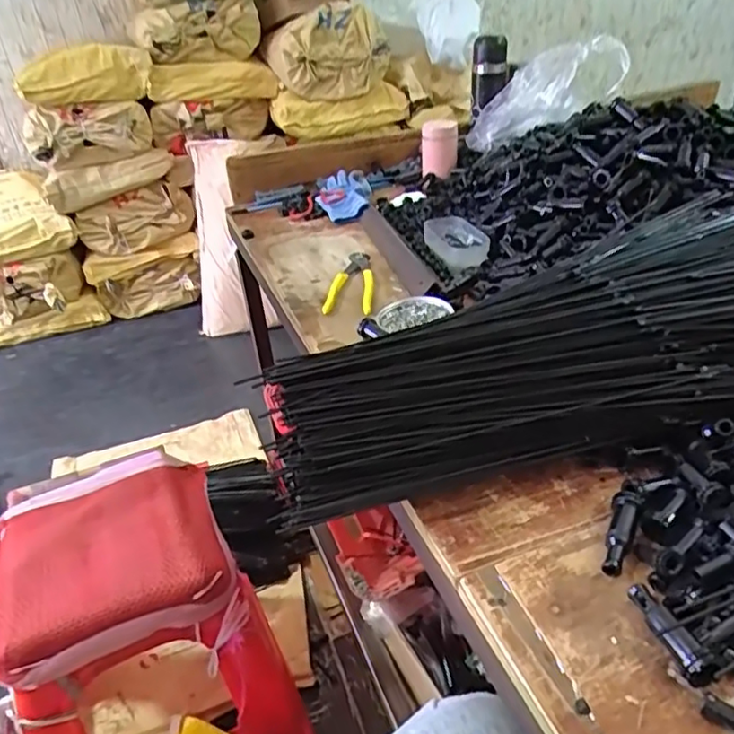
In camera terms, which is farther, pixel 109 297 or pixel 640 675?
pixel 109 297

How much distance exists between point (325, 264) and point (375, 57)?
1.368 meters

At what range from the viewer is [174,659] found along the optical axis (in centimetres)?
116.4

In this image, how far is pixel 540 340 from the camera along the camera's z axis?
51.8 cm

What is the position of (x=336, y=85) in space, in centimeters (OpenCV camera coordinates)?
(-9.8, -91.9, 202.8)

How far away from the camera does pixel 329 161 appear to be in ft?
3.816

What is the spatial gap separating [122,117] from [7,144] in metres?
0.583

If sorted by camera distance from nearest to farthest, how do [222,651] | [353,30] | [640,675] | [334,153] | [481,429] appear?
1. [640,675]
2. [481,429]
3. [222,651]
4. [334,153]
5. [353,30]

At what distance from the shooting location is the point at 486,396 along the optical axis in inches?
19.68

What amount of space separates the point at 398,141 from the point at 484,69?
200 millimetres

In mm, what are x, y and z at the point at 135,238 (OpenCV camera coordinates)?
(-786, -436, 2103)

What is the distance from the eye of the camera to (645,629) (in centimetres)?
39.9

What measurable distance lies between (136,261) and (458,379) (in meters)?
1.916

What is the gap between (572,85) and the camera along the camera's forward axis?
1020 millimetres

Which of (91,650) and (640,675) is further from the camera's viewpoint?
(91,650)

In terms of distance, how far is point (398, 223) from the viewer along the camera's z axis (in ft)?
3.209

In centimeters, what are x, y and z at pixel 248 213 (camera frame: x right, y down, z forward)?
(-21.0, -27.2, 109.6)

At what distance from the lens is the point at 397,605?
3.305 feet

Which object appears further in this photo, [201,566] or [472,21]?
[472,21]

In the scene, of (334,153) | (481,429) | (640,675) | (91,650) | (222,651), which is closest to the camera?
(640,675)

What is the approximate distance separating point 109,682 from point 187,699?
149 millimetres

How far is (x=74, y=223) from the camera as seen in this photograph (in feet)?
6.715

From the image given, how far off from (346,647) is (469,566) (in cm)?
83.9
